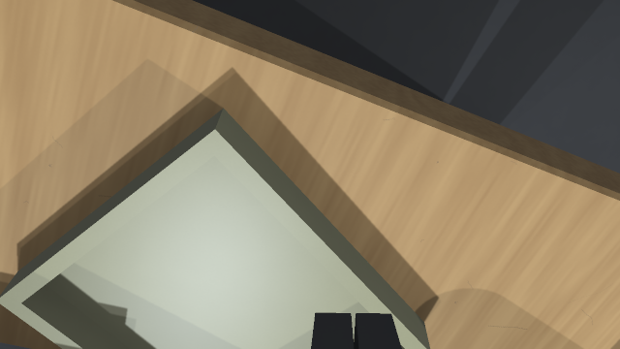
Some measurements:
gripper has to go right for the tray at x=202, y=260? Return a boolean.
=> false
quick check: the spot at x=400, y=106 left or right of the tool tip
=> right
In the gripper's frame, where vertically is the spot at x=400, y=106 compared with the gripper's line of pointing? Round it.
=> 3 centimetres up
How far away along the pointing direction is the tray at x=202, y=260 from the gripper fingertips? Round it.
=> 8 centimetres
